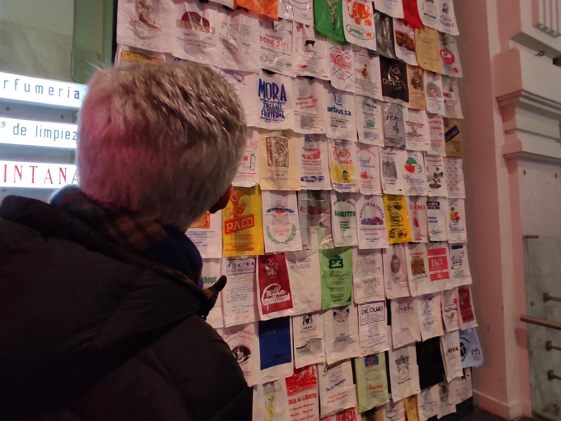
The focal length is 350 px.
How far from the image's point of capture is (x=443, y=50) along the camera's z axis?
6.61 ft

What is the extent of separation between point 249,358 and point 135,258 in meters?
0.99

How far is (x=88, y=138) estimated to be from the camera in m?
0.55

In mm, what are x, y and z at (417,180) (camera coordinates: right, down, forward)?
(746, -163, 1851)

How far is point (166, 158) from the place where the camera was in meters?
0.54

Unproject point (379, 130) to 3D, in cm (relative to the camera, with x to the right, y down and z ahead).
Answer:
(51, -41, 174)

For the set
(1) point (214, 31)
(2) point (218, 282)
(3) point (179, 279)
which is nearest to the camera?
(3) point (179, 279)

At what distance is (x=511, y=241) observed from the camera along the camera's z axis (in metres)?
2.02

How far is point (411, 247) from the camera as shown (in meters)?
1.82

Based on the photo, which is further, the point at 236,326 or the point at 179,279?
the point at 236,326

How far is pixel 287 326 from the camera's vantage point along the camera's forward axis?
1.44 m

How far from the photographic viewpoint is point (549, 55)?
86.6 inches

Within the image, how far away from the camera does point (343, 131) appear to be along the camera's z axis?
1617mm

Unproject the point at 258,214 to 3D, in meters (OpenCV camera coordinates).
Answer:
(-0.09, 0.02, 1.40)

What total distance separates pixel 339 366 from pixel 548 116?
2.05m

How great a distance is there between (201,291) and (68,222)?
0.69 ft

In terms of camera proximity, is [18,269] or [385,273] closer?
[18,269]

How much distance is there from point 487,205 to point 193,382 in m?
2.10

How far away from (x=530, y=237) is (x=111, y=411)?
7.44 feet

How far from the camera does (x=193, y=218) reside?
24.8 inches

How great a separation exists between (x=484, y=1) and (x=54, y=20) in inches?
89.3

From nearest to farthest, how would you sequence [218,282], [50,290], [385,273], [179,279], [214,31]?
1. [50,290]
2. [179,279]
3. [218,282]
4. [214,31]
5. [385,273]

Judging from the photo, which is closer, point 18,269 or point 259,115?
point 18,269
